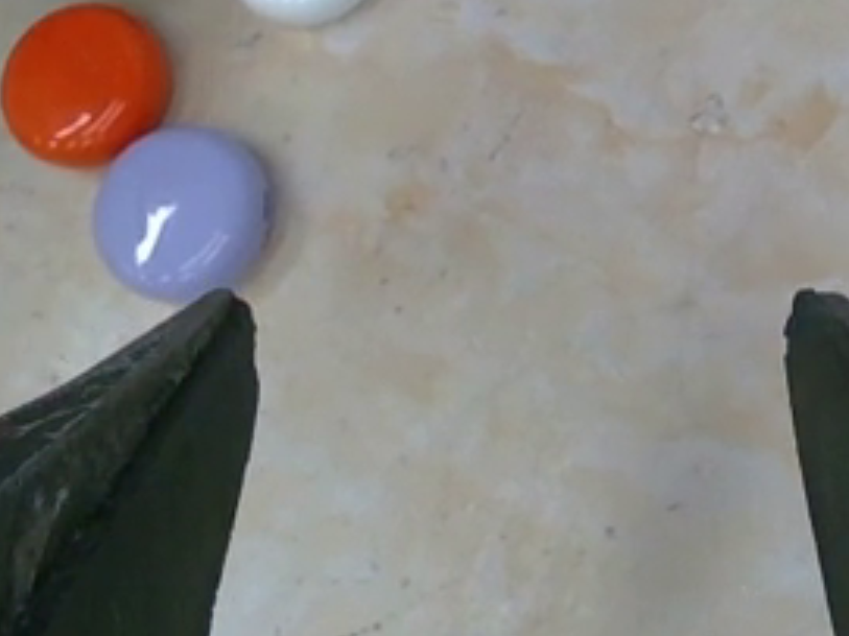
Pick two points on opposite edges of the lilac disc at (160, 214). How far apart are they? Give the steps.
Actual span ≈ 4.8 cm
Endpoints: (95, 214), (270, 214)
Apparent span = 270 − 95 = 175 px
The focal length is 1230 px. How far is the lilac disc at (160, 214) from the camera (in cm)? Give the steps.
Distance from the camera = focal length × actual span / apparent span = 1230 × 4.8 / 175 = 33.7 cm
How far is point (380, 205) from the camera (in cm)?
34.4
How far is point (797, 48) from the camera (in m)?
0.338
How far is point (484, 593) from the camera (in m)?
0.310
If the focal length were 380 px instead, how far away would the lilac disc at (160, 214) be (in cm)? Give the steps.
Distance from the camera = focal length × actual span / apparent span = 380 × 4.8 / 175 = 10.4 cm
